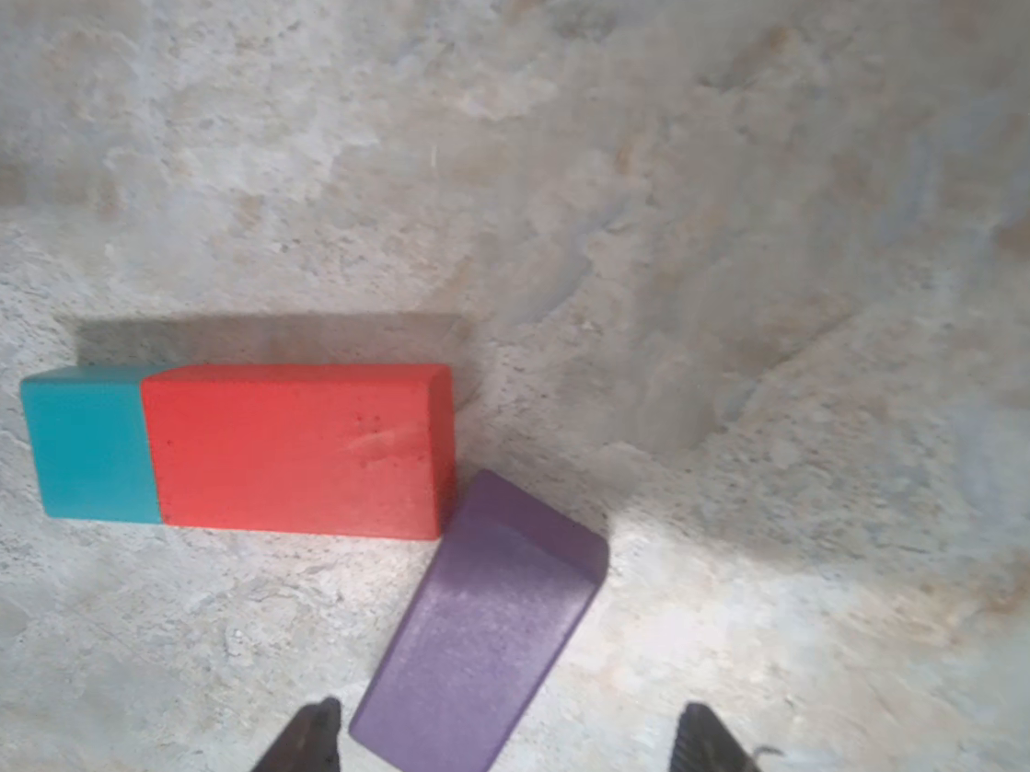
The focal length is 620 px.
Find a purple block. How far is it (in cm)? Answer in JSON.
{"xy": [518, 568], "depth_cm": 11.6}
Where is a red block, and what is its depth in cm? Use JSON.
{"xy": [284, 449], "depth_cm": 12.1}
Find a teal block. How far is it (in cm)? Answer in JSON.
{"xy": [82, 403], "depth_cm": 12.9}
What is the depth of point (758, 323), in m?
0.113
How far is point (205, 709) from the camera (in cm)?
16.2
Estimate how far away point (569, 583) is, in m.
0.115
